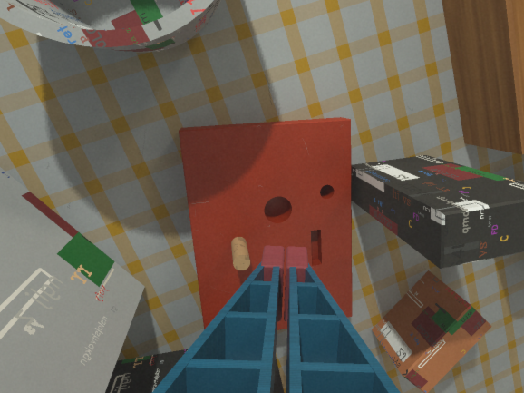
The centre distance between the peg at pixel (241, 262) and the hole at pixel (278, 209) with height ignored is 2.5 centimeters.
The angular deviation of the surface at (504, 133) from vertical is 0 deg.
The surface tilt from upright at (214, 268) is 90 deg.
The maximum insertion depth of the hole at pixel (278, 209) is 1.0 centimeters.
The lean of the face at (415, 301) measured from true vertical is 0 deg.
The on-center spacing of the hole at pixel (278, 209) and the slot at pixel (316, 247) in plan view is 2.9 centimeters.
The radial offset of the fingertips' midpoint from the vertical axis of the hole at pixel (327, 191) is 3.4 centimeters.
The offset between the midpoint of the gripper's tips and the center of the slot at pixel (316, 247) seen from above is 2.9 centimeters.
